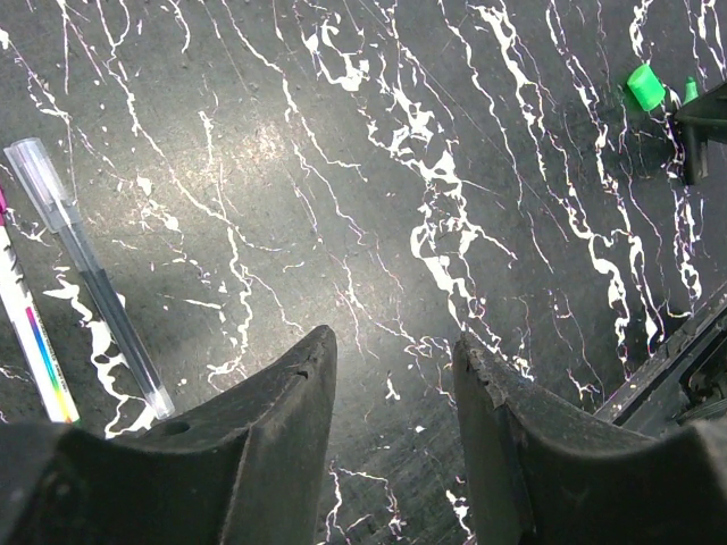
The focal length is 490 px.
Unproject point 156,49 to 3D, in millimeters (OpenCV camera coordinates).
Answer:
(-103, -112, 253)

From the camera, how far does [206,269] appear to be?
26.5 centimetres

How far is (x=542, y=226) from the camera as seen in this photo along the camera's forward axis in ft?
1.20

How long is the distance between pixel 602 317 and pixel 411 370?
0.19m

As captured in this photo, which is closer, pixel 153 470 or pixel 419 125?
pixel 153 470

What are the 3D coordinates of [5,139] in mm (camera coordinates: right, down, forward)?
(-158, -59, 228)

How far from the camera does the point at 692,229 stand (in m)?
0.45

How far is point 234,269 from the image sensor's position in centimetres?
27.1

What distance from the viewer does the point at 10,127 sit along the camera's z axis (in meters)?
0.23

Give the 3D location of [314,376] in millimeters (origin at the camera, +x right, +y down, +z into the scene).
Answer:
(-11, 23, 110)

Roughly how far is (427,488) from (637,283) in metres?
0.26

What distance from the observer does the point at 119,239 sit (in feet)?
0.81

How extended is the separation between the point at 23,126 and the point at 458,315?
10.20 inches

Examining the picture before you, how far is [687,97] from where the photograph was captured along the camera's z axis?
444 mm

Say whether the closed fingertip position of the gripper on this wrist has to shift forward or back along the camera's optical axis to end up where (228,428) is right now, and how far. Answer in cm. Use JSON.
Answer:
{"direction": "back", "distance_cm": 7.4}

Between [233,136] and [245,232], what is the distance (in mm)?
51

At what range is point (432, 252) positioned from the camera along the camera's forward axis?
0.33 metres

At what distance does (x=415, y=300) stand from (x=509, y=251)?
0.285 ft

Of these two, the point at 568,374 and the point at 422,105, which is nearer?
the point at 422,105

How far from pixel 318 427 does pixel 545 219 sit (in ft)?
0.99

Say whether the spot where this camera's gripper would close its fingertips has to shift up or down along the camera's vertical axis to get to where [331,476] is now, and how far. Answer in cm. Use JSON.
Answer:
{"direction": "down", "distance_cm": 10.4}

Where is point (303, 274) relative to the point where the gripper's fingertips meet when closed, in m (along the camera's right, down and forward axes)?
(-0.043, -0.018, 0.138)

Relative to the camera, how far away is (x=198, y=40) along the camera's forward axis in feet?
0.86

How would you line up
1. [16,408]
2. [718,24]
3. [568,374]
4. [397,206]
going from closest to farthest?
[16,408] < [397,206] < [568,374] < [718,24]

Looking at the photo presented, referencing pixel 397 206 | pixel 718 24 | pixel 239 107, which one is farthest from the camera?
pixel 718 24

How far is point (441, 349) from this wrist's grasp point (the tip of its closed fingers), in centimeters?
18.8

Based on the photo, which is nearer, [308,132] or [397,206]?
[308,132]
